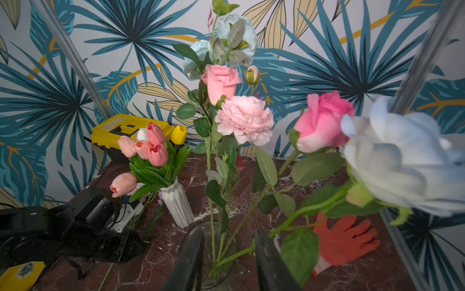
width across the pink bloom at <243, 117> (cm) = 8
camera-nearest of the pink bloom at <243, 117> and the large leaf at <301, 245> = large leaf
